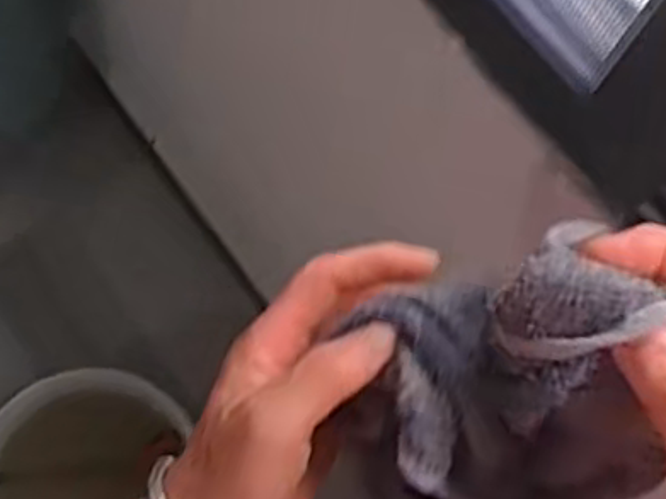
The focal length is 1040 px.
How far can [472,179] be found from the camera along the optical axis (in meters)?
1.663

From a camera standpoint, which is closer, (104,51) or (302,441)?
(302,441)

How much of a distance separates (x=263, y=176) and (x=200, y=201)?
107 mm

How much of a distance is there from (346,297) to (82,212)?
1219mm

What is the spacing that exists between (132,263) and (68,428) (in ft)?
1.352

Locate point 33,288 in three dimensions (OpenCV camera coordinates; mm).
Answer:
(-468, 62, 1588)

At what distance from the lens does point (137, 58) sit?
4.775 ft

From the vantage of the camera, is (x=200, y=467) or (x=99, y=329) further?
(x=99, y=329)

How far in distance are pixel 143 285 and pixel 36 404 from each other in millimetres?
455

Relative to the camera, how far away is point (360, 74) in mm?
1587

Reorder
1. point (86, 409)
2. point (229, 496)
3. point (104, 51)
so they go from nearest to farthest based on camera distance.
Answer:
point (229, 496) < point (86, 409) < point (104, 51)

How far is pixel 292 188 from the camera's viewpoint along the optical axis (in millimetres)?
1650

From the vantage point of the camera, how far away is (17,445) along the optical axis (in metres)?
1.220

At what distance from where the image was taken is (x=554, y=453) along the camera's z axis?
1.287 ft

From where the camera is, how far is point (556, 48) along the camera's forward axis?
1.629 feet

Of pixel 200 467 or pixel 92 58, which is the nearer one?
pixel 200 467

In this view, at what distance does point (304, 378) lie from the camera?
372 mm

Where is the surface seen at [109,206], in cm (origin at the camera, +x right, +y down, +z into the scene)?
(-34.5, -6.6, 157.7)

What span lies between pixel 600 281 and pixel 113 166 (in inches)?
51.43

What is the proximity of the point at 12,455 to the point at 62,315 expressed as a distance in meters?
0.428

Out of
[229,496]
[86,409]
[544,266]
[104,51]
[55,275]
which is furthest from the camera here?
[55,275]

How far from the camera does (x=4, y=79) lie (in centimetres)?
132.8

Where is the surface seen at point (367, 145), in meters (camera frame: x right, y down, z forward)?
(0.053, -0.164, 1.638)
